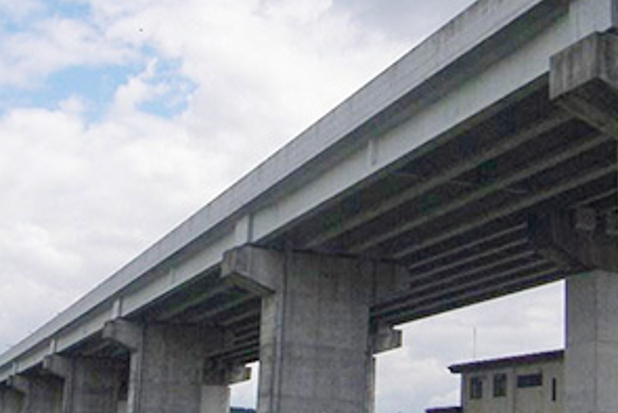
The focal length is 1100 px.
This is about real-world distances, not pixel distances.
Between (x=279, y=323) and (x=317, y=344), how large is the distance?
1666 mm

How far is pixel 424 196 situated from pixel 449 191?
88 cm

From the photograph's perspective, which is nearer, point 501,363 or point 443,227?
point 443,227

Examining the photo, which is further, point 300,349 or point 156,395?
point 156,395

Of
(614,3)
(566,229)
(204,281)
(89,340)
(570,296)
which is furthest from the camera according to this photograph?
(89,340)

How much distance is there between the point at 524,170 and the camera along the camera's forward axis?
30194 mm

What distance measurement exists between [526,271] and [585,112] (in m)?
27.8

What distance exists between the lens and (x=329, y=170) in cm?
3396

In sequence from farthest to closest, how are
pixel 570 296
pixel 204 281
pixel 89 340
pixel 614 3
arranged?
pixel 89 340, pixel 204 281, pixel 570 296, pixel 614 3

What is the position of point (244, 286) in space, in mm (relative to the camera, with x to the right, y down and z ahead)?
(-2389, 2929, 40283)

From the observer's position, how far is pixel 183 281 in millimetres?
48288

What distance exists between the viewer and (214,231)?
43995 mm

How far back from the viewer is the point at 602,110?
2051 centimetres

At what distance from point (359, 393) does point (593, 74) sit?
22777 millimetres

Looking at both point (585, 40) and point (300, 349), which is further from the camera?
point (300, 349)

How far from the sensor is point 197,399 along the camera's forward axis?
57809 millimetres

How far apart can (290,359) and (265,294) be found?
2.74m

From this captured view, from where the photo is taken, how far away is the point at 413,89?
27012mm

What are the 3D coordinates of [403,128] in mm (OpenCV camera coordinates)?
(2472, -2030, 28960)

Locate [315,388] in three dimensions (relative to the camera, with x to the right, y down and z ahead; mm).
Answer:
(223, 6564, 39425)

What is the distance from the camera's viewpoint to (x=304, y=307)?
40.2 meters

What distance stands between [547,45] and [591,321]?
2042cm

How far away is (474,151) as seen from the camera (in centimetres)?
2909
